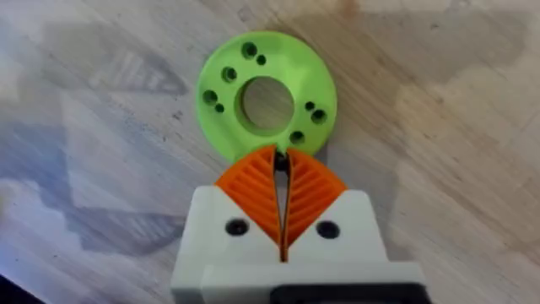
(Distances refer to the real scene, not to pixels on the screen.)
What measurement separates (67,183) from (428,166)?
0.900 feet

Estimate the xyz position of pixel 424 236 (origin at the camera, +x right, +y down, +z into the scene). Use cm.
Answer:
(11.1, 6.6, 22.7)

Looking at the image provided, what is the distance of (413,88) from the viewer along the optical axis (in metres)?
0.20

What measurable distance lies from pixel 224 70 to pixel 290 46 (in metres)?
0.04

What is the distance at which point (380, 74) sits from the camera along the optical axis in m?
0.20

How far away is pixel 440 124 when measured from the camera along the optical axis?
20.5cm

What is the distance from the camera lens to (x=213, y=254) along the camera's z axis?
0.393 feet

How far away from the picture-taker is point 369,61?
0.652 ft

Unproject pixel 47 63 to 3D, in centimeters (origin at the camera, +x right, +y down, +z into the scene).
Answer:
(-16.3, -6.0, 22.2)

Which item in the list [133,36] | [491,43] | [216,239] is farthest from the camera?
[133,36]

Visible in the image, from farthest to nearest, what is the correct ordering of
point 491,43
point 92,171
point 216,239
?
point 92,171 > point 491,43 > point 216,239

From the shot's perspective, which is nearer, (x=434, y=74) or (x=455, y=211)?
(x=434, y=74)

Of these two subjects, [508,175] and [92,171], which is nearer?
[508,175]

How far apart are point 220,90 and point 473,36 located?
16.0 centimetres

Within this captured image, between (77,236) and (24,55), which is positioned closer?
(24,55)

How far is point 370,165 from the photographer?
0.22 m

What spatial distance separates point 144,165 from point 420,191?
204 mm

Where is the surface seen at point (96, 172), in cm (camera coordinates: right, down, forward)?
(-13.9, 2.0, 24.2)

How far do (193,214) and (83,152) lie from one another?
149 mm

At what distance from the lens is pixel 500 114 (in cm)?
19.9

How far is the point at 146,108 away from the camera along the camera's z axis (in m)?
0.22

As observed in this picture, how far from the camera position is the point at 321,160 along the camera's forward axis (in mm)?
219

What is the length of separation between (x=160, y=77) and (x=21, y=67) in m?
0.11
